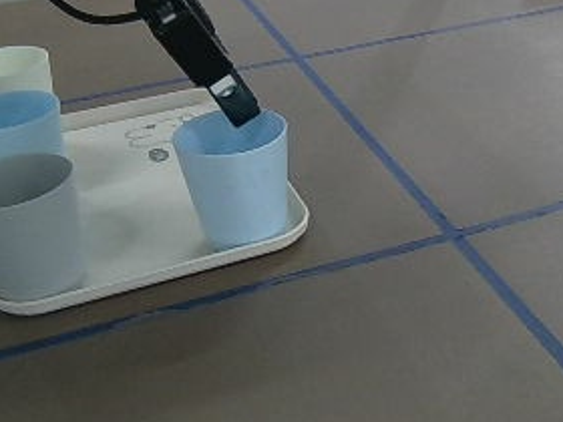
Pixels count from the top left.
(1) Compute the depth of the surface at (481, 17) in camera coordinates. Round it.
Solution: In this image, the depth of the surface at (481, 17) is roughly 105 cm.
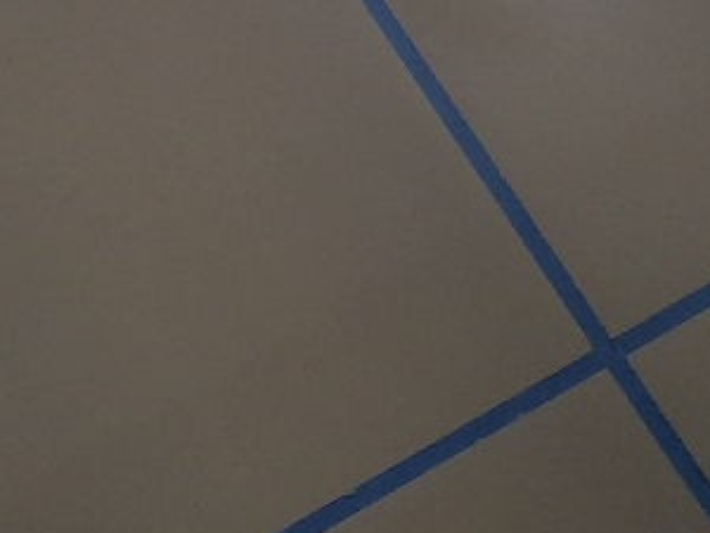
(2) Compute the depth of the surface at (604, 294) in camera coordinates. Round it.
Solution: In this image, the depth of the surface at (604, 294) is roughly 51 cm.
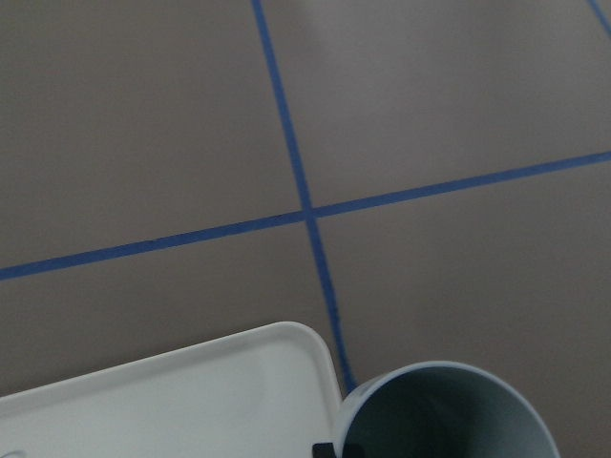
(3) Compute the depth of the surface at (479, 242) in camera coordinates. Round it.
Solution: In this image, the depth of the surface at (479, 242) is roughly 39 cm.
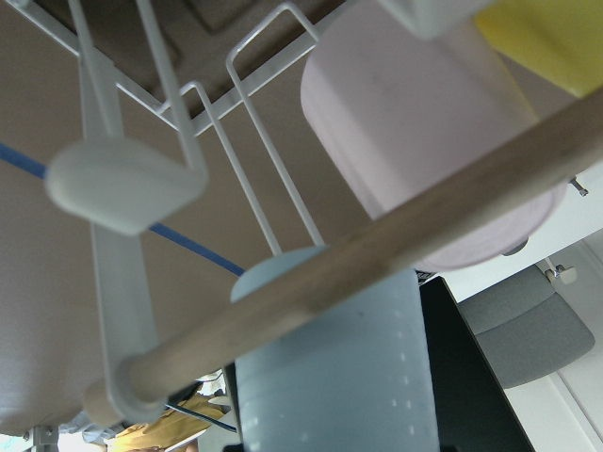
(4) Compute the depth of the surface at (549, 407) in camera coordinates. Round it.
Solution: In this image, the depth of the surface at (549, 407) is roughly 192 cm.
